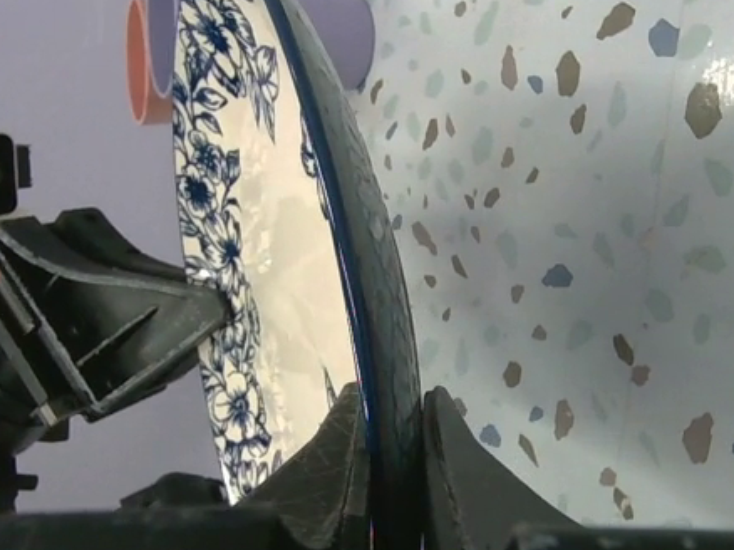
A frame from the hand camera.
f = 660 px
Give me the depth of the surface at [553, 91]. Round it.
Somewhere near 29 centimeters.

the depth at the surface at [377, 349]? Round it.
10 centimeters from the camera.

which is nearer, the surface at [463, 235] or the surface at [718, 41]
That would be the surface at [718, 41].

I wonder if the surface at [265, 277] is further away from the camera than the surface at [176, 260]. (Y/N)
N.

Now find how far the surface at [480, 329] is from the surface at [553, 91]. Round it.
Estimated: 13 centimeters.

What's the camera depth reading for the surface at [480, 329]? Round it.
About 35 centimeters from the camera.

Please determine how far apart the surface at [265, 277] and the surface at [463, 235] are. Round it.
Roughly 15 centimeters.

